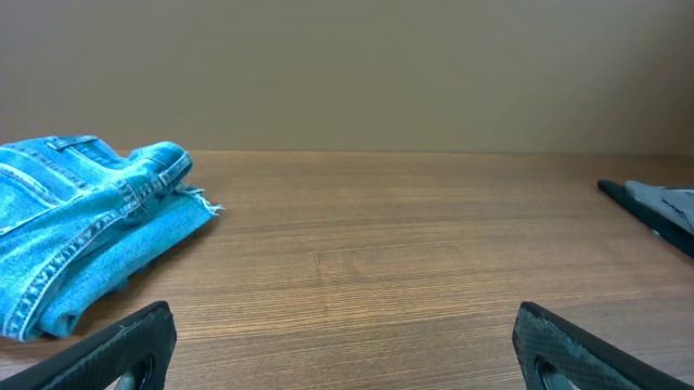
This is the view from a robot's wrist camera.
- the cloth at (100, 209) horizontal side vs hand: left
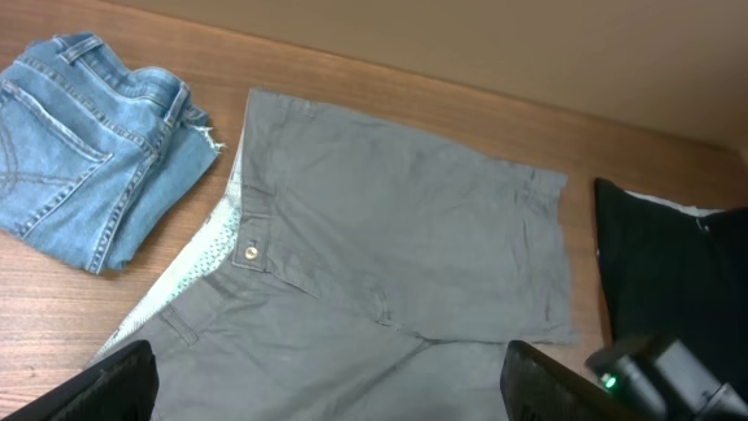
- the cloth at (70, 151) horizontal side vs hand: left
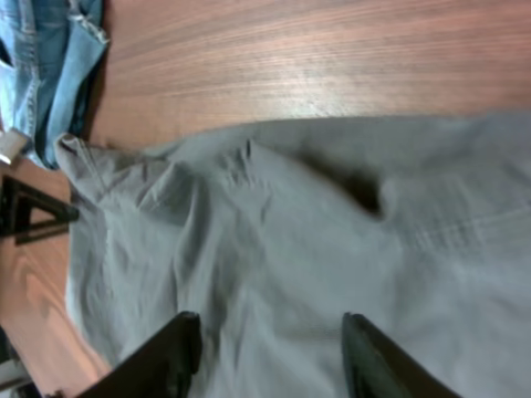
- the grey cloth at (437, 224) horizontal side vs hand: right
